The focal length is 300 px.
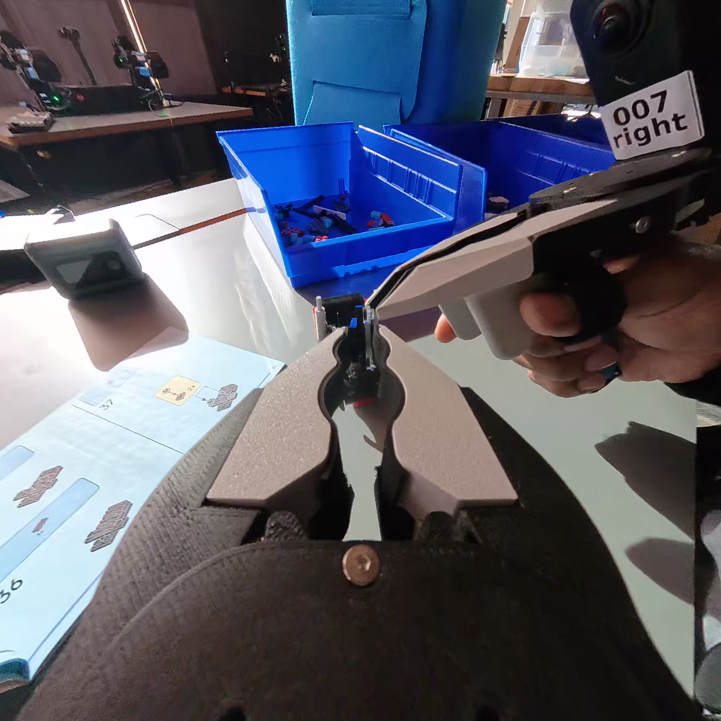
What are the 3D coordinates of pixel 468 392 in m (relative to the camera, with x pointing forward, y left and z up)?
(0.093, -0.033, -0.010)

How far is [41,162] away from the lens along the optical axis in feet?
4.659

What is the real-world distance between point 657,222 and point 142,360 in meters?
0.331

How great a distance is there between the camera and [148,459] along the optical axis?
193 mm

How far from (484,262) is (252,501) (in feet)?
0.374

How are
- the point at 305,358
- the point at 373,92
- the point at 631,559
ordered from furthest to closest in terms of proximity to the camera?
the point at 373,92
the point at 631,559
the point at 305,358

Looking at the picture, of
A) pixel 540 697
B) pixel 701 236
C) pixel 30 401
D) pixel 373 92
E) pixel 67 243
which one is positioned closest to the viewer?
pixel 540 697

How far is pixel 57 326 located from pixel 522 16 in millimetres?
2833

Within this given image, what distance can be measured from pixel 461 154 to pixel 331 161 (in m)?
0.239

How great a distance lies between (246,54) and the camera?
325.3cm

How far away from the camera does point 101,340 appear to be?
10.68 inches

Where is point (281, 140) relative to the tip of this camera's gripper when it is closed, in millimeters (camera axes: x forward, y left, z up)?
(309, 121, 320)

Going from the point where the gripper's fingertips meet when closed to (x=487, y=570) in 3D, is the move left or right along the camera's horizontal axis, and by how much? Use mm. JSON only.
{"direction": "right", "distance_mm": 21}

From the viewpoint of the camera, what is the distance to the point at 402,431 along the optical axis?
8.0cm

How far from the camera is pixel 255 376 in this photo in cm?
24.3

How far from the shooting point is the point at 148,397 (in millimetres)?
227

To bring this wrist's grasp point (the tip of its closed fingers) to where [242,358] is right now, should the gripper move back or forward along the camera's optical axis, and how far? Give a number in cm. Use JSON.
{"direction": "forward", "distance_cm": 10.5}

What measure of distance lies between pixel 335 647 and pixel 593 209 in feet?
0.519

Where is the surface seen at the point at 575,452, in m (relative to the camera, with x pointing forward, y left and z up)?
(0.201, -0.143, -0.061)

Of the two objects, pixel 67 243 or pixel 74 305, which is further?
pixel 74 305

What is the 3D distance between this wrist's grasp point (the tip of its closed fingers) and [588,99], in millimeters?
1628

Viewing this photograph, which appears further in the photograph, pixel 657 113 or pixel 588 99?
pixel 588 99

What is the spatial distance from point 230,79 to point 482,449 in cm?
445.5

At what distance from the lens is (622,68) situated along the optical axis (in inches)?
5.35

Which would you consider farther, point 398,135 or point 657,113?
point 398,135

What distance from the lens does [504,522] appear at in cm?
6.0

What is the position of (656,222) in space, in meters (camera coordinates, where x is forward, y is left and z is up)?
(0.112, -0.110, 0.051)
